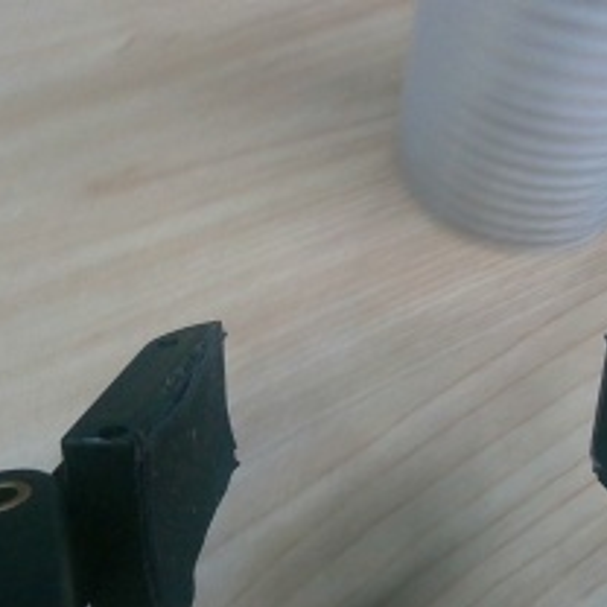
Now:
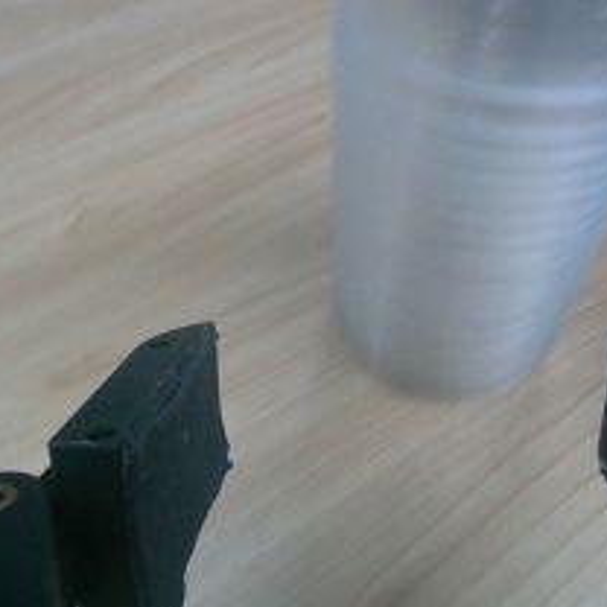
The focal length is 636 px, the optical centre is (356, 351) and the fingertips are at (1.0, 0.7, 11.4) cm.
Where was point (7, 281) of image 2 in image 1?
[51, 90]
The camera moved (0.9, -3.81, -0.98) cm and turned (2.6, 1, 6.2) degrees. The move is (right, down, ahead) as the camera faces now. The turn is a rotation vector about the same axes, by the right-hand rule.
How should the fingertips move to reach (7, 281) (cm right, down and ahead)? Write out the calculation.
Same point in image 1: (51, 90)
Lens distortion: small
With the camera's turn undone = (51, 90) rotated by (-2.6, -1, -6.2) degrees = (18, 155)
Parallax in y = 155 − 281 = -126 px
Pixels from centre = 155 − 351 = -196 px
Depth = (focal length × move down − pixels from centre × move ahead) / parallax = (636 × (-3.81) − (-196) × (-0.98)) / (-126) = (-2423.16 − 192.08) / (-126) = -2615.24 / (-126) = 20.8 cm
Right of the camera = (x − centre x) × depth / focal length = (7 − 356) × 20.8 / 636 = -11.4 cm
Down from the camera = (y − centre y) × depth / focal length = (281 − 351) × 20.8 / 636 = -2.3 cm
Offset = (right, down, depth) − fingertips = (-11.4, -2.3, 20.8) − (1.0, 0.7, 11.4) = (-12.4, -3.0, 9.4) cm
Would closing now pinch that exact spot? no
